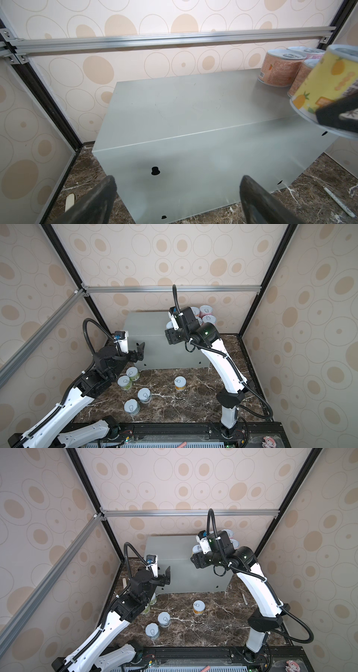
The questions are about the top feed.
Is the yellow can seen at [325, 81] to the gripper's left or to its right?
Right.
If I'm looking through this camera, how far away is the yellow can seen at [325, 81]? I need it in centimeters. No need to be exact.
13cm.
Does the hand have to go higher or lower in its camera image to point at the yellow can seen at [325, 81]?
Up.
